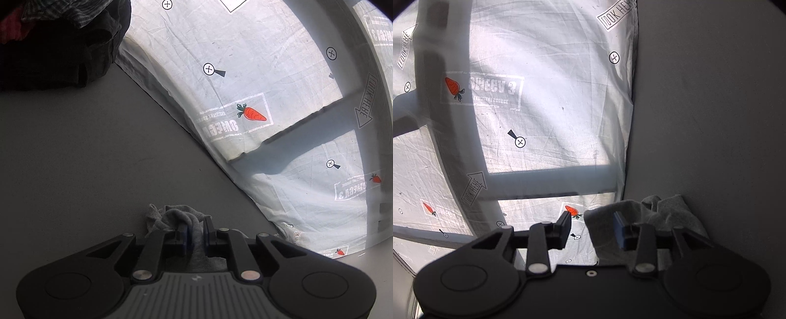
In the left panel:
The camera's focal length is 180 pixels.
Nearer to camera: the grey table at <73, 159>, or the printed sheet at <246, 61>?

The grey table

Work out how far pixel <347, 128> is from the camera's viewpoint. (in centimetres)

32.4cm

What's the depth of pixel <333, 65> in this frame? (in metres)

0.246m

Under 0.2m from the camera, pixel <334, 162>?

No

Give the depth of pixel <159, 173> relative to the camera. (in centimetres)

30.1cm

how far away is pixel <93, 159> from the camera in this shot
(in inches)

8.6in

